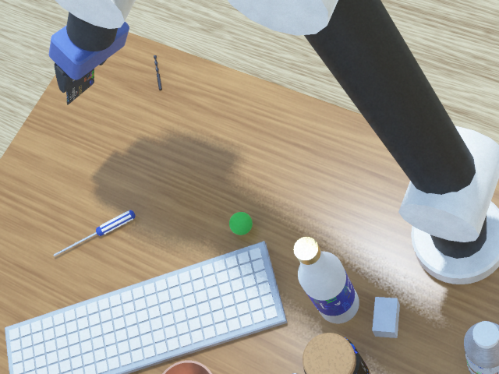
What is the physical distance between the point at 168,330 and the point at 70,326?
16.0 cm

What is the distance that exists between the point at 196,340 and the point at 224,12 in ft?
4.043

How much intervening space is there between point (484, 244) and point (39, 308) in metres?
0.690

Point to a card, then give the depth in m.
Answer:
[79,86], 1.264 m

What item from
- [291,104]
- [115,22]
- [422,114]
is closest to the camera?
[422,114]

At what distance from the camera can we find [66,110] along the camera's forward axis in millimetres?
1518

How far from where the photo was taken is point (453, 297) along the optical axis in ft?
3.957

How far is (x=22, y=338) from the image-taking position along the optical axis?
4.389 feet

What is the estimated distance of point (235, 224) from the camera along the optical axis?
4.275ft

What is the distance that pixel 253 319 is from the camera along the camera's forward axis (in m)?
1.255

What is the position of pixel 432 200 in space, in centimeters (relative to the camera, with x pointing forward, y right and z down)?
(100.7, 21.3, 1.6)

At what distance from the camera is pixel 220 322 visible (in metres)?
1.266

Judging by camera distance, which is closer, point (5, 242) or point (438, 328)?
point (438, 328)

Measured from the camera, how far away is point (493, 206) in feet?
3.963

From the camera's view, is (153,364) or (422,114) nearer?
(422,114)

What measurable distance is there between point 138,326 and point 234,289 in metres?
0.157

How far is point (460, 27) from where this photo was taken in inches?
81.82

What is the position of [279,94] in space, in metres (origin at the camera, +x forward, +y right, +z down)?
(1.416, 0.049, -0.151)

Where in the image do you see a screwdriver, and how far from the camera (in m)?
(107, 227), 1.381 m
